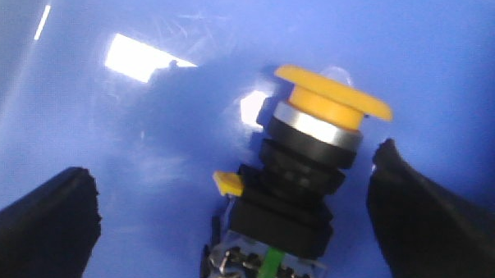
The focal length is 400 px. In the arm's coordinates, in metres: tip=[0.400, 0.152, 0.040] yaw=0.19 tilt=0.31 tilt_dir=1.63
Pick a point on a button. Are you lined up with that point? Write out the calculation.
Button: pixel (271, 265)
Going straight down, the gripper lands at: (230, 212)
Gap right in the image ≈ 0.012 m
Gap up in the image ≈ -0.016 m
Image right, in the arm's axes = (cos(yaw), sin(yaw)) = (cos(0.19), sin(0.19)) = (0.982, 0.189)
Image up, in the arm's axes = (-sin(yaw), cos(yaw)) = (-0.189, 0.982)
Move = gap right × image right + gap up × image up = 0.012 × (0.982, 0.189) + (-0.016) × (-0.189, 0.982) = (0.015, -0.013) m
New position = tip + move = (0.400, 0.152) + (0.015, -0.013) = (0.415, 0.139) m
Length of the move = √(0.015² + (-0.013)²) = 0.01985 m
Lined up (within 0.02 m)? 0.01985 < 0.02, so yes
